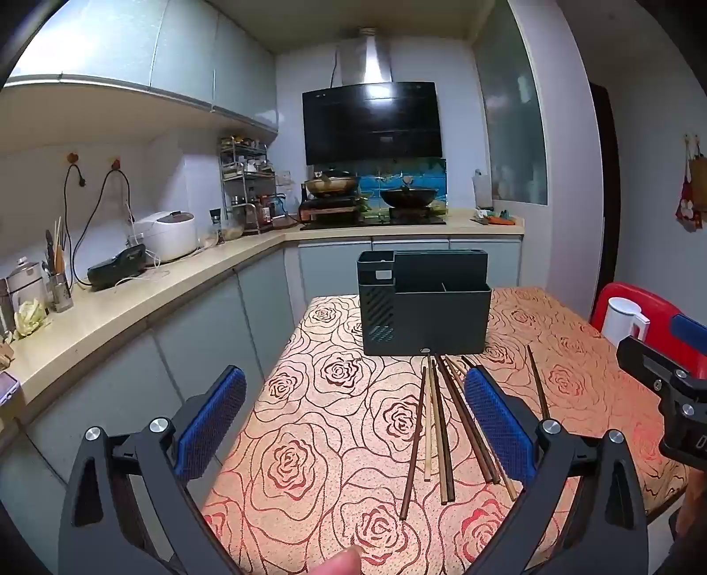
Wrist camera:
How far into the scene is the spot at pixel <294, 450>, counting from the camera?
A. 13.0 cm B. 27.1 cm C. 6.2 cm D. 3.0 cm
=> B
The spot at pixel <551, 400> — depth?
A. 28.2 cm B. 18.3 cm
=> A
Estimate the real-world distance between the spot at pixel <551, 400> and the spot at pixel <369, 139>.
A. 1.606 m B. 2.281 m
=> A
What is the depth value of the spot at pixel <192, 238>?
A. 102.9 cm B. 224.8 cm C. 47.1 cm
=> A
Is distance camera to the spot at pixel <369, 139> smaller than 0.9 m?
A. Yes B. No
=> B
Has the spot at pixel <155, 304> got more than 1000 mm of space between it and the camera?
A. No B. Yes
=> A
